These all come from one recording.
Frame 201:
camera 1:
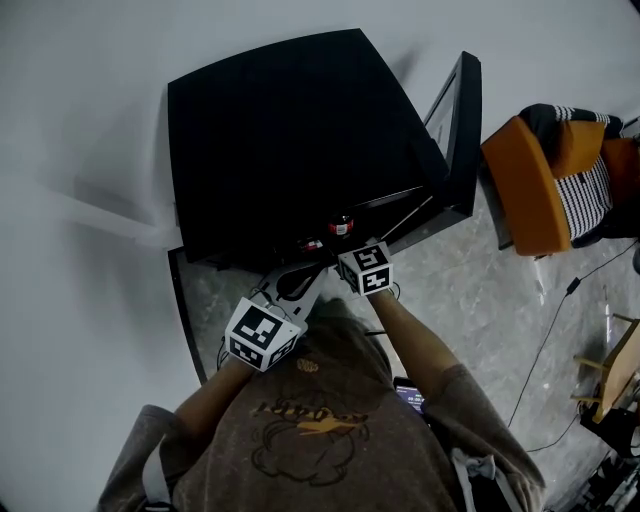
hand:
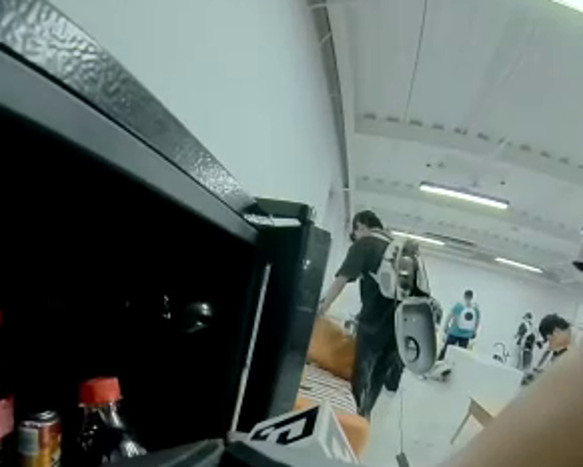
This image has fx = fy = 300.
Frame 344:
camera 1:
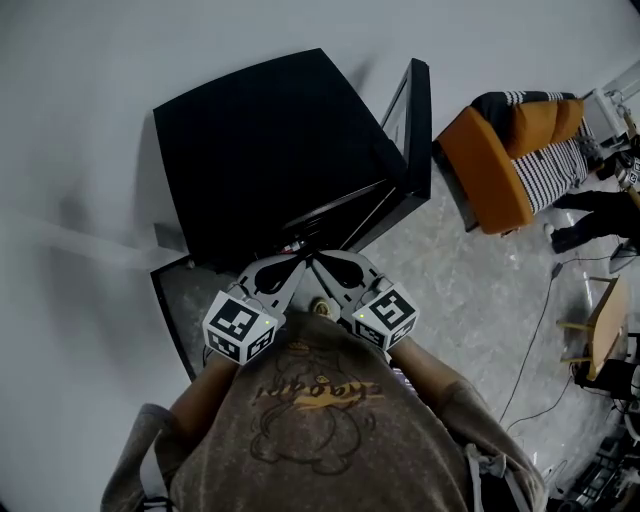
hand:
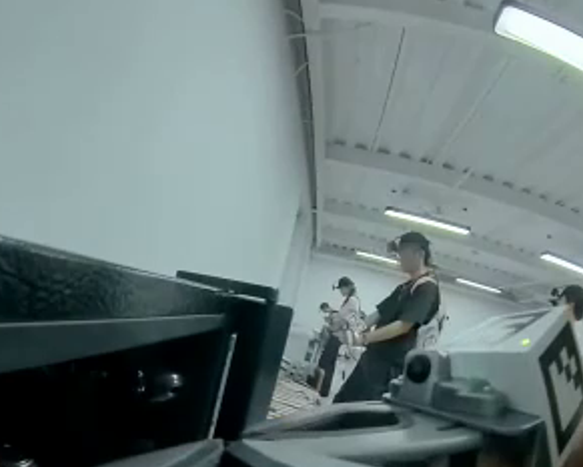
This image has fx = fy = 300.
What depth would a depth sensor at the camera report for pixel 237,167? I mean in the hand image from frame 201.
Around 115.5 cm
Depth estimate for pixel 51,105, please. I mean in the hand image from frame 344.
Around 41.4 cm
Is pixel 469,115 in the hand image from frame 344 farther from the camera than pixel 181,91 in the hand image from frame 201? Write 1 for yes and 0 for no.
1
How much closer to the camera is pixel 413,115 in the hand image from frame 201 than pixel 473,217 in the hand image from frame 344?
108.6 cm
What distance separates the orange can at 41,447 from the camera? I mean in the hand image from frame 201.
Around 21.2 cm
